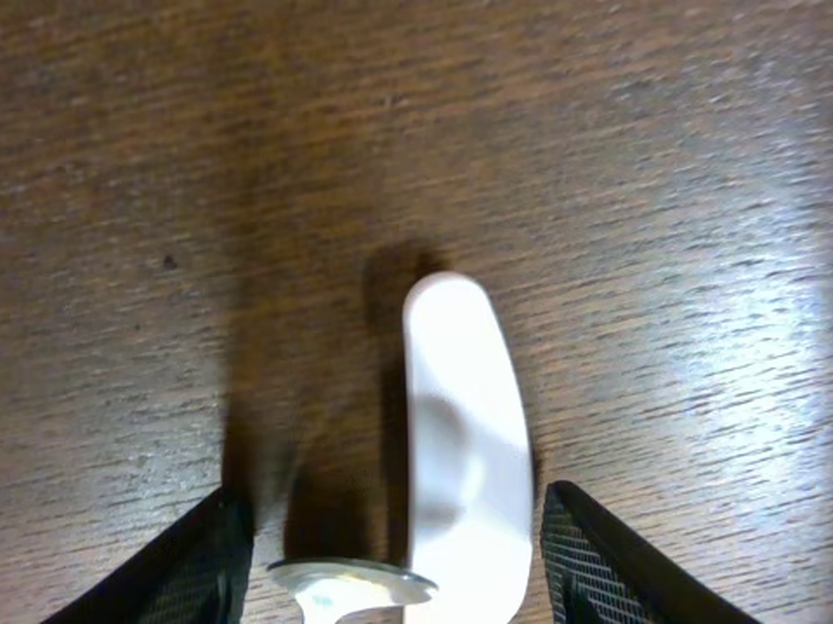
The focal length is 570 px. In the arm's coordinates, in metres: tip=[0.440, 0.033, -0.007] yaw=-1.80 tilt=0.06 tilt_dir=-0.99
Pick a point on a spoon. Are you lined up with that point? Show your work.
Spoon: at (339, 588)
Going straight down, the gripper lands at: (393, 495)
Gap right in the image ≈ -0.009 m
Gap up in the image ≈ -0.013 m
Image right, in the arm's axes = (cos(yaw), sin(yaw)) = (cos(-1.80), sin(-1.80)) = (-0.227, -0.974)
Image up, in the arm's axes = (-sin(yaw), cos(yaw)) = (0.974, -0.227)
Move = gap right * image right + gap up * image up = -0.009 * (-0.227, -0.974) + (-0.013) * (0.974, -0.227) = (-0.011, 0.012) m
Goal = tip + move = (0.440, 0.033) + (-0.011, 0.012) = (0.429, 0.045) m
Length of the move = sqrt((-0.011)^2 + 0.012^2) = 0.016 m
Lined up (within 0.02 m)? 0.016 < 0.02, so yes
